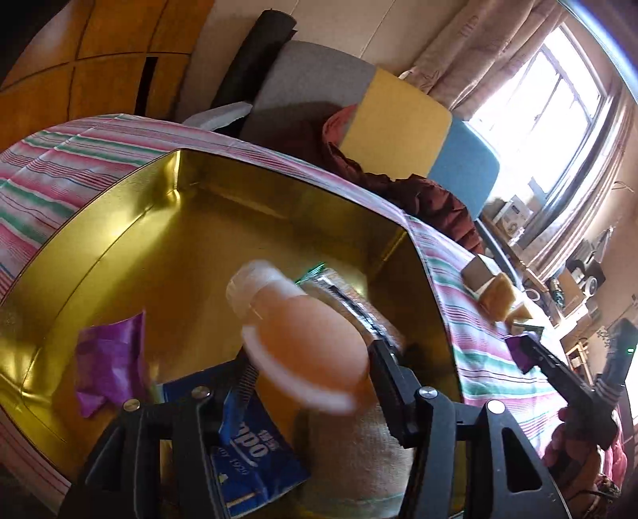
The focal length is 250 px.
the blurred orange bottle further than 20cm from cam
No
